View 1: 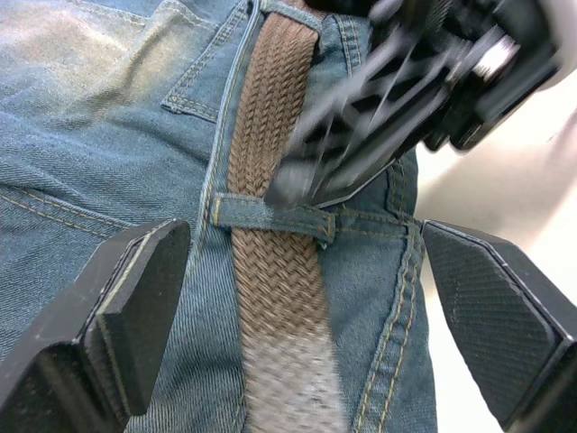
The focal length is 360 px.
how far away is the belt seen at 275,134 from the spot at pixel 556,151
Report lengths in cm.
roughly 20.7 cm

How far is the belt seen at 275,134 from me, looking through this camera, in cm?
roughly 17.0 cm

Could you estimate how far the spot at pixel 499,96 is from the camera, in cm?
roughly 10.8 cm

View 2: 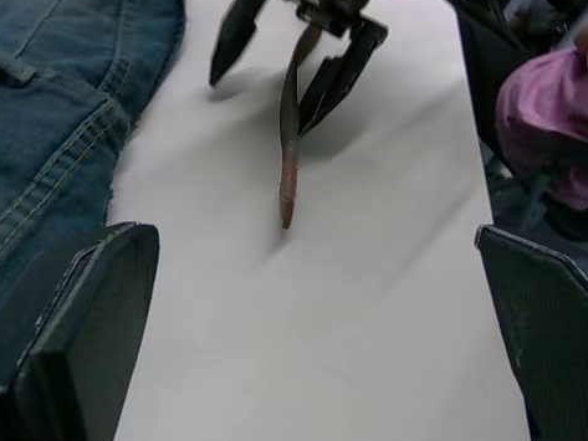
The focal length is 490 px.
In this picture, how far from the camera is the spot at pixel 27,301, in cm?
roughly 6.3 cm

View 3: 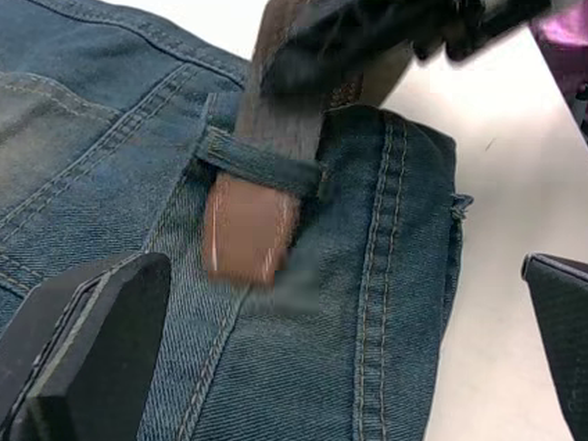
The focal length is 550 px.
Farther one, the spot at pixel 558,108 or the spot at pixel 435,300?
the spot at pixel 558,108

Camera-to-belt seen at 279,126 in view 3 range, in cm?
roughly 22.3 cm

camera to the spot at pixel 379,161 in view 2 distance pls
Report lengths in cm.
roughly 32.5 cm

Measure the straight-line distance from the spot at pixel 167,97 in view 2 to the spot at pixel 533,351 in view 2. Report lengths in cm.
roughly 28.4 cm

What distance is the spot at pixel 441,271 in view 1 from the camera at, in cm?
roughly 9.3 cm

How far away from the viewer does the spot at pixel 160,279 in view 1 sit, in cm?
roughly 7.6 cm

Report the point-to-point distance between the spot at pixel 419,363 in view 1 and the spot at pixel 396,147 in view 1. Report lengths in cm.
roughly 8.8 cm

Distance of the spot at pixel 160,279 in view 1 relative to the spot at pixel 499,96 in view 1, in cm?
roughly 11.0 cm

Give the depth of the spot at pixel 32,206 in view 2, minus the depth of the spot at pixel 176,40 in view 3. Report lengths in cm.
-9.3 cm

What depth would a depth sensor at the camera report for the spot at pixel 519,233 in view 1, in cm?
roughly 20.6 cm

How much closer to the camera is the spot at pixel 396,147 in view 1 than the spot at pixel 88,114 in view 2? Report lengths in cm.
14.9 cm

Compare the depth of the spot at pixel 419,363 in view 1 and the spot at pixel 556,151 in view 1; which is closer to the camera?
the spot at pixel 419,363 in view 1

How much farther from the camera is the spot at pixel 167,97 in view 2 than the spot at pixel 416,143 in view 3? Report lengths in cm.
6.3 cm

